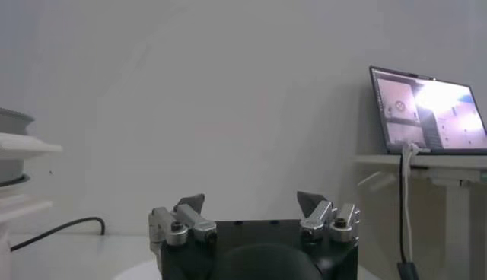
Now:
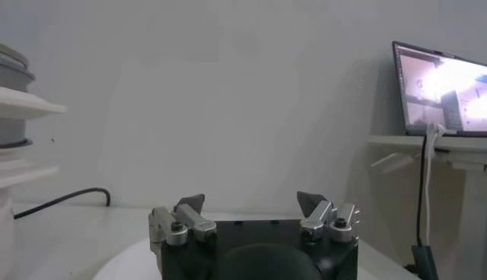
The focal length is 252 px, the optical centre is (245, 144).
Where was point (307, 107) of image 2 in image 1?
[292, 131]
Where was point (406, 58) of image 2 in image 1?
[383, 82]
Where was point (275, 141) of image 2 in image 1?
[264, 164]
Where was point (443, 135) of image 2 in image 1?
[417, 154]
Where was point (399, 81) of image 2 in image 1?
[377, 103]
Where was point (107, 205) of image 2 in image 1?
[102, 234]
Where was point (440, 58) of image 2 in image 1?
[416, 80]
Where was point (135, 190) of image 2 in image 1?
[129, 218]
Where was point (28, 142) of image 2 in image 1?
[26, 178]
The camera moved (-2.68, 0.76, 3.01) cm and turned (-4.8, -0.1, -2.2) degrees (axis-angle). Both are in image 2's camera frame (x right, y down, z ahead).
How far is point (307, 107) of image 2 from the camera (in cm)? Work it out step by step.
Same point in image 1: (292, 131)
Lens distortion: small
With the camera's turn undone = (292, 131) rotated by (4.8, 0.1, 2.2) degrees = (294, 112)
Disparity in x = 294 − 307 = -13 px
Pixels from centre = 294 − 245 = 49 px
Depth = (focal length × move right − pixels from centre × move ahead) / disparity = (252 × (-2.68) − 49 × 3.01) / (-13) = (-675.36 − 147.49) / (-13) = -822.85 / (-13) = 63.3 cm
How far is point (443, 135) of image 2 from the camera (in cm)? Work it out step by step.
Same point in image 1: (417, 154)
Lens distortion: small
With the camera's turn undone = (417, 154) rotated by (4.8, 0.1, 2.2) degrees = (417, 139)
Disparity in x = 417 − 443 = -26 px
Pixels from centre = 417 − 245 = 172 px
Depth = (focal length × move right − pixels from centre × move ahead) / disparity = (252 × (-2.68) − 172 × 3.01) / (-26) = (-675.36 − 517.72) / (-26) = -1193.08 / (-26) = 45.9 cm
